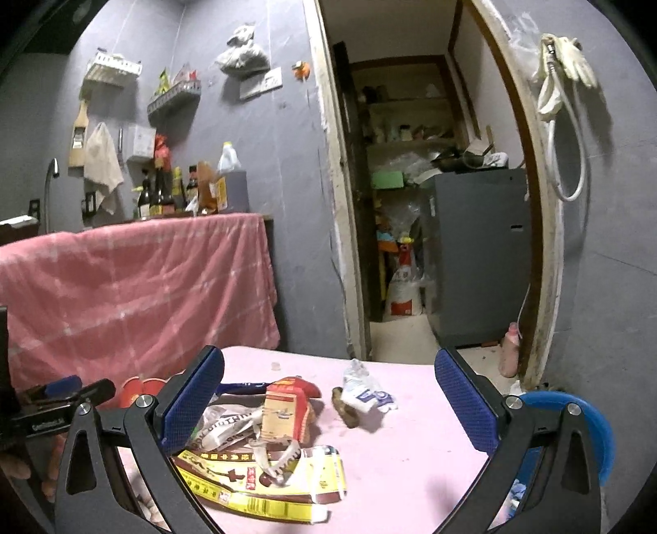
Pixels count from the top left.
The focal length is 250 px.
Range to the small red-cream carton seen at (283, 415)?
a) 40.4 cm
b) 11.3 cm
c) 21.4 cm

c

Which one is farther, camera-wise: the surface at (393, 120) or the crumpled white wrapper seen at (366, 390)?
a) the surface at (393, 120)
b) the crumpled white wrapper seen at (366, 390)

a

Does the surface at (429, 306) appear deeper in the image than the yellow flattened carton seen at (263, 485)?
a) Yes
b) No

a

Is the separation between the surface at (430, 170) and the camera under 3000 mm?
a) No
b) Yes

b

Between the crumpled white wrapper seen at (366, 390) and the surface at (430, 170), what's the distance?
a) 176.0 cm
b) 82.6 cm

a

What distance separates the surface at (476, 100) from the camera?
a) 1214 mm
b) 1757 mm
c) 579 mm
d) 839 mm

a

